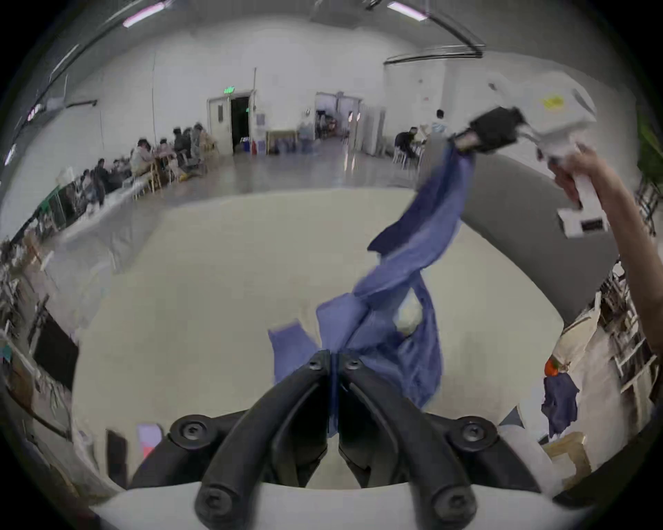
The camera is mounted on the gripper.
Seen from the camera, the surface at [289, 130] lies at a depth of 498.1 centimeters.
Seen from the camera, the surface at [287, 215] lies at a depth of 91.7 centimeters.
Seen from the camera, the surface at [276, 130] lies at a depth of 490.6 centimeters.
